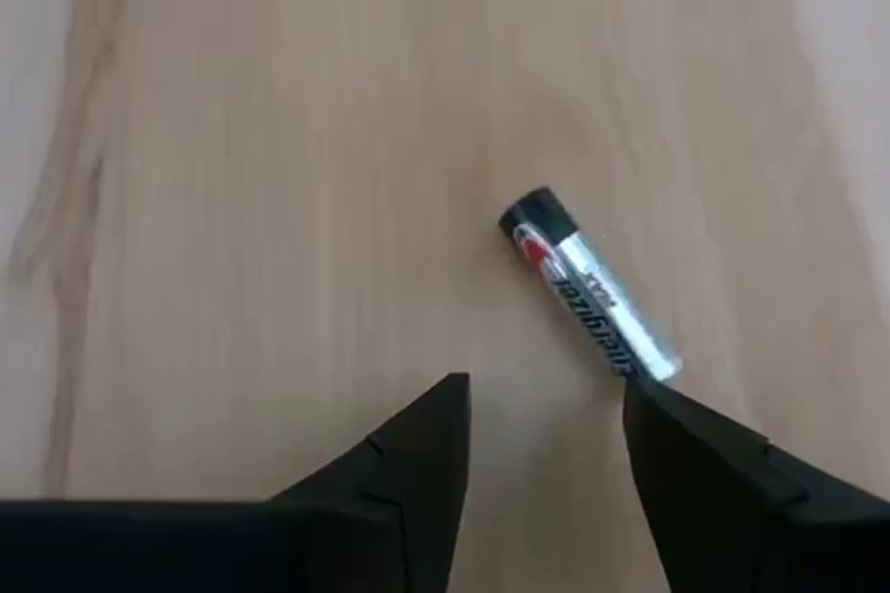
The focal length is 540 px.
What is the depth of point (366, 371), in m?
0.104
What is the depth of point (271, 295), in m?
0.105
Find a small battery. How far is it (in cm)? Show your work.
Pixel: (539, 228)
Edge pixels: (569, 309), (612, 275)
Apparent span = √((612 - 569)² + (309 - 275)²) = 55 px
True span ≈ 1.1 cm
Distance from the camera = focal length × true span / apparent span = 540 × 1.1 / 55 = 10.8 cm
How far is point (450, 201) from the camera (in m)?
0.117
